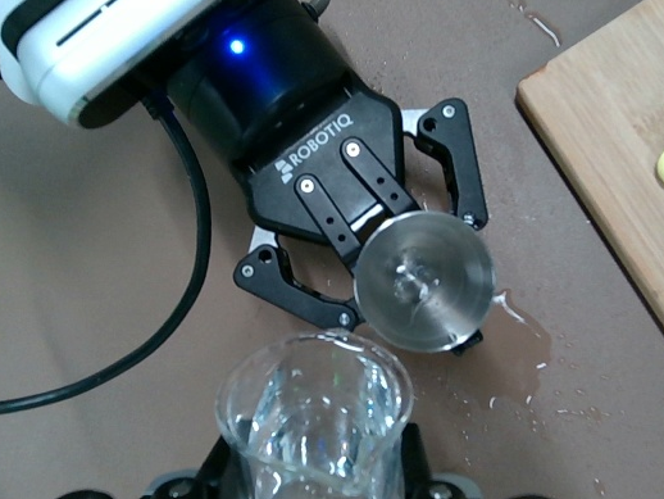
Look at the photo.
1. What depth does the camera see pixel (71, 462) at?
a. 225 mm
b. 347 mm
b. 347 mm
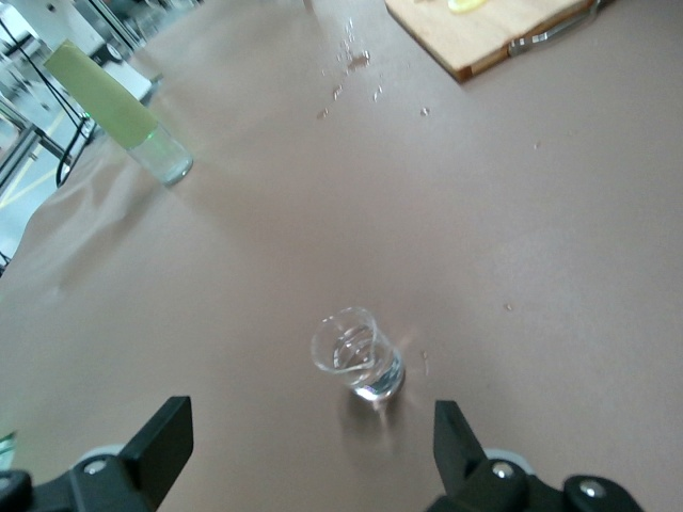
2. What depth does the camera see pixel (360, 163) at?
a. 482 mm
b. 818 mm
a. 482 mm
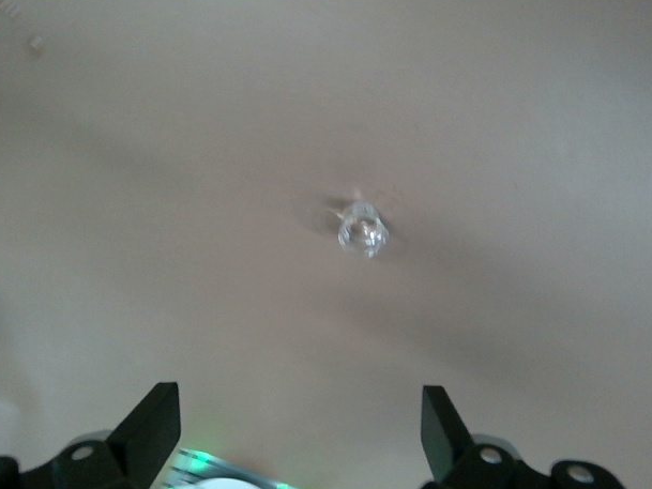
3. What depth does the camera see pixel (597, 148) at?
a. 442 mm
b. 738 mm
a. 442 mm
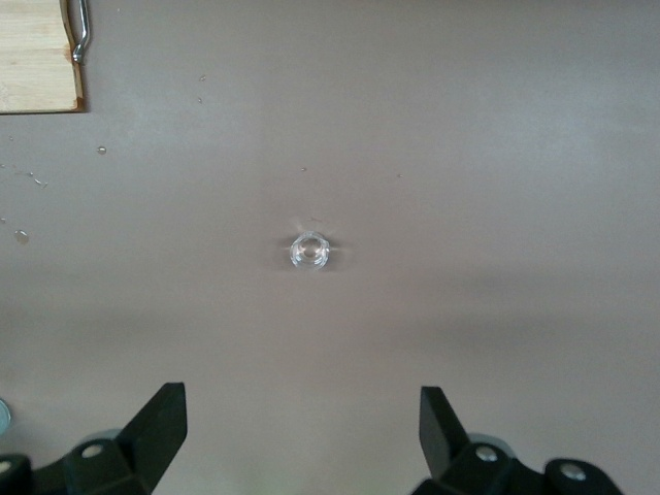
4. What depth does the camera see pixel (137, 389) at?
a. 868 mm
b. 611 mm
b. 611 mm
